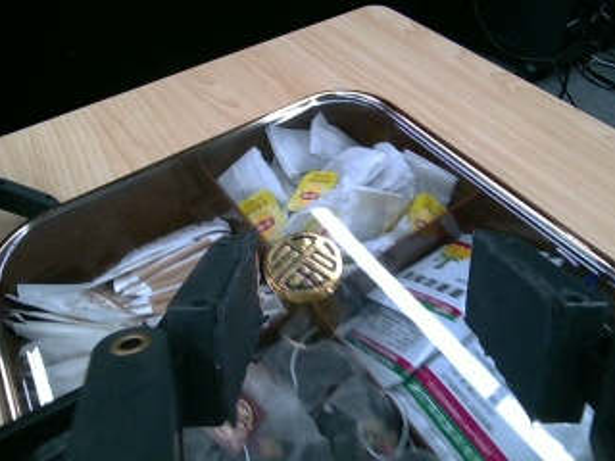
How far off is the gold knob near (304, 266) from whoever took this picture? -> ~17.5 centimeters
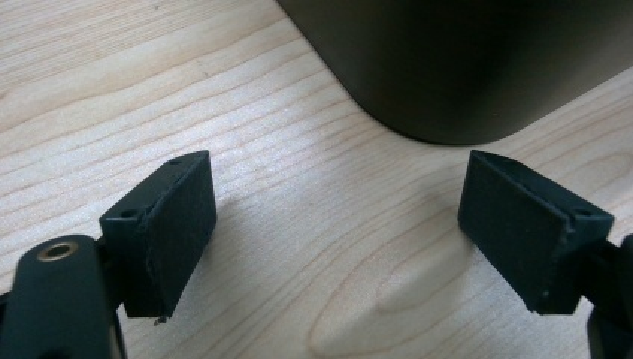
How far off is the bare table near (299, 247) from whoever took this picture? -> ~9.7 centimeters
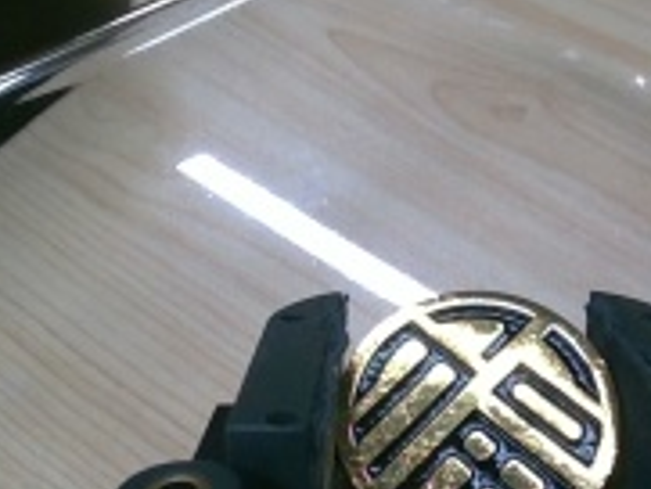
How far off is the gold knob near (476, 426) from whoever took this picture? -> ~8.1 centimeters
